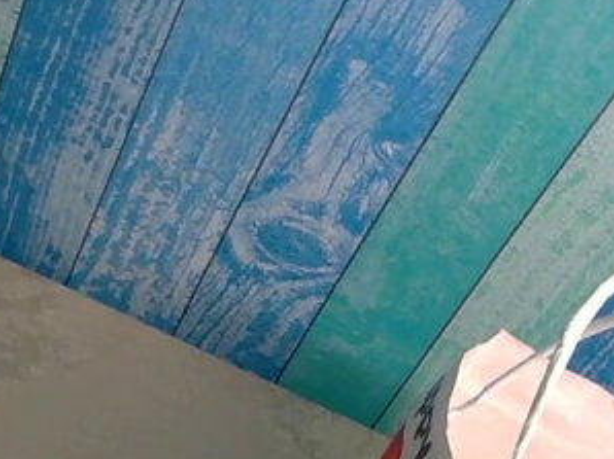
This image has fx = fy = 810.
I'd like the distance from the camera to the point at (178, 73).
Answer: 57.9 centimetres
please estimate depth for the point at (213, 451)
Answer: 56.6 centimetres
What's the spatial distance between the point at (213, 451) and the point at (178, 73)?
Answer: 26.8 centimetres
